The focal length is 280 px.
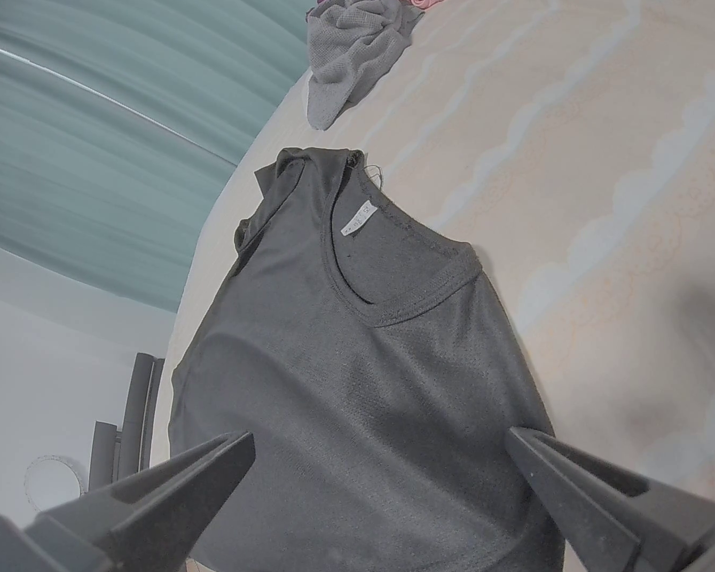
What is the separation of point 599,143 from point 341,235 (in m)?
0.177

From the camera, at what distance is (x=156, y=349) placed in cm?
207.3

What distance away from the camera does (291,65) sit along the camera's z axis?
48.31 inches

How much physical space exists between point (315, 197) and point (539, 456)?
276 mm

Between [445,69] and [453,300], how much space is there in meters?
0.218

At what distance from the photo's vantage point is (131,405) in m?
1.653

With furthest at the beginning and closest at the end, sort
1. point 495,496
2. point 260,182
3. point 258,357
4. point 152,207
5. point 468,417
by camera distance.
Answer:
point 152,207 → point 260,182 → point 258,357 → point 468,417 → point 495,496

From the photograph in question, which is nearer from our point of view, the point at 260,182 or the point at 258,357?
the point at 258,357

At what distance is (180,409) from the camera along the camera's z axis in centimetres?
43.9

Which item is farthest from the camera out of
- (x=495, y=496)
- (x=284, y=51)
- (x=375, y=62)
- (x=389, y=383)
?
(x=284, y=51)

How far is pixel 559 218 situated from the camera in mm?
99

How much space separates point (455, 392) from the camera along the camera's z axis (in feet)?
0.345

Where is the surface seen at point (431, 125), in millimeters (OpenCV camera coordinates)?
(55, -123, 191)

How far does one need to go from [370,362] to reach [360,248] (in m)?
0.083

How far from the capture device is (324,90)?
0.347 metres

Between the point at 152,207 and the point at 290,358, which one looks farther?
the point at 152,207

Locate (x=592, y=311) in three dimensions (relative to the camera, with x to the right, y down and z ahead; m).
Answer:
(0.084, 0.008, 0.079)

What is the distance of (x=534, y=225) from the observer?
10.8cm

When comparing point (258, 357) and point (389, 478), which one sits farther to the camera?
point (258, 357)

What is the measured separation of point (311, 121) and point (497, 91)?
0.319 metres

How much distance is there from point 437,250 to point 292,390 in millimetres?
138

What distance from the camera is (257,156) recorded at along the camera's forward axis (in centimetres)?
79.4

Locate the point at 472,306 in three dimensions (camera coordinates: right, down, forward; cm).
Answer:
(5.1, 0.9, 11.6)
